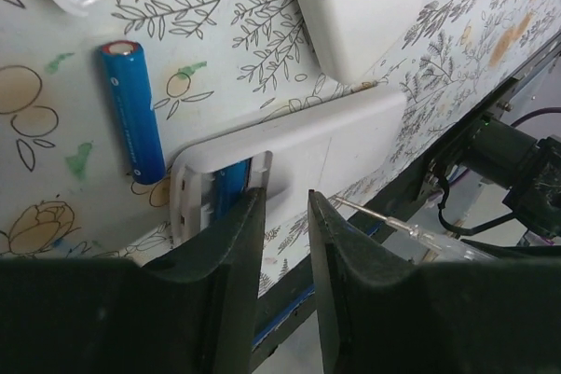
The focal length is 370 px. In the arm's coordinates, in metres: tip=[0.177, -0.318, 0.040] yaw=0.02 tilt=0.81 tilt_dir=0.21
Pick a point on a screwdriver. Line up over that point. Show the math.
Screwdriver: pixel (450, 248)
Spot straight below the gripper: (272, 187)
Gap right in the image ≈ 0.082 m
Gap up in the image ≈ -0.069 m
Image right, in the arm's axes = (cos(yaw), sin(yaw)) = (cos(0.02), sin(0.02)) = (1.000, 0.020)
Image up, in the arm's axes = (-sin(yaw), cos(yaw)) = (-0.020, 1.000)
Move = gap right × image right + gap up × image up = 0.082 × (1.000, 0.020) + (-0.069) × (-0.020, 1.000) = (0.083, -0.067) m
Goal = tip + move = (0.177, -0.318) + (0.083, -0.067) = (0.260, -0.385) m
Distance to move = √(0.083² + (-0.067)²) = 0.107 m
Already lined up (within 0.02 m)? 0.107 ≥ 0.02, so no
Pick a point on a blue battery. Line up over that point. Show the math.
Blue battery: pixel (123, 56)
Spot straight below the gripper: (272, 187)
Gap right in the image ≈ -0.041 m
Gap up in the image ≈ 0.072 m
Image right, in the arm's axes = (cos(yaw), sin(yaw)) = (cos(0.02), sin(0.02)) = (1.000, 0.020)
Image up, in the arm's axes = (-sin(yaw), cos(yaw)) = (-0.020, 1.000)
Move = gap right × image right + gap up × image up = -0.041 × (1.000, 0.020) + 0.072 × (-0.020, 1.000) = (-0.042, 0.071) m
Goal = tip + move = (0.177, -0.318) + (-0.042, 0.071) = (0.135, -0.247) m
Distance to move = √((-0.042)² + 0.071²) = 0.082 m
Already lined up (within 0.02 m)? 0.082 ≥ 0.02, so no
